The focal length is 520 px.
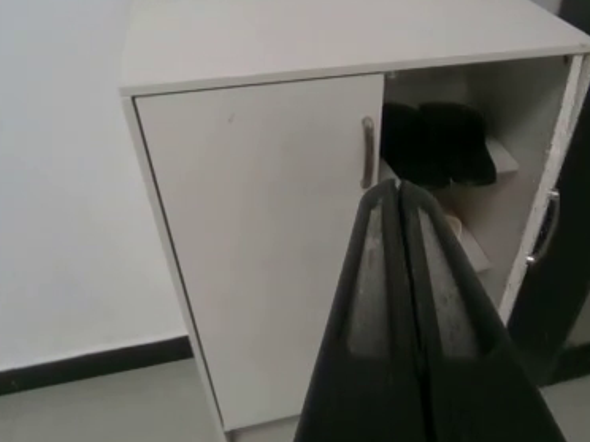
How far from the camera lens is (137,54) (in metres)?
0.559

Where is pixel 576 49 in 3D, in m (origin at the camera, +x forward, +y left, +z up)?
(0.569, -0.325, 0.198)

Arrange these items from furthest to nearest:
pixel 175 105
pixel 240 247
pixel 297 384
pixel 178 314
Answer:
pixel 178 314
pixel 297 384
pixel 240 247
pixel 175 105

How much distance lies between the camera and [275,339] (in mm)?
793

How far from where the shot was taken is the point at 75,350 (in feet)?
3.759

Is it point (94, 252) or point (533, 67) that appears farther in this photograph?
point (94, 252)

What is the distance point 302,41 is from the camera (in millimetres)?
580

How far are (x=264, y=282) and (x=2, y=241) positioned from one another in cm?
51.4

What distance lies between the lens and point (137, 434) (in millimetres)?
1101

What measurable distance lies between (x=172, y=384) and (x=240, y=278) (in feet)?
1.941

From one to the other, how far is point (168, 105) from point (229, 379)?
47.0 cm

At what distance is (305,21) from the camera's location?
2.069ft

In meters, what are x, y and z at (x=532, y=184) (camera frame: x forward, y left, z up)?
(0.728, -0.346, 0.053)

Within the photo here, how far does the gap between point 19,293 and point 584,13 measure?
43.35 inches

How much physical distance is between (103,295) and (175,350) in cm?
21.8

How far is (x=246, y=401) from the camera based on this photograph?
0.879m

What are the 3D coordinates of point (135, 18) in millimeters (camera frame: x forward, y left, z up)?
(655, 190, 245)

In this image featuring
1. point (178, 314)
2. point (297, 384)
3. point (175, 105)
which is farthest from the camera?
point (178, 314)

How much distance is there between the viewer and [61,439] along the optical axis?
1.105 metres

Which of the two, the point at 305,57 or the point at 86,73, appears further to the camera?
the point at 86,73

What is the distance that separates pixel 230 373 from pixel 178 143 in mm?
413

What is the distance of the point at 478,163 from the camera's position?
756mm

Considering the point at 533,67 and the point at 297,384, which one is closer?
the point at 533,67
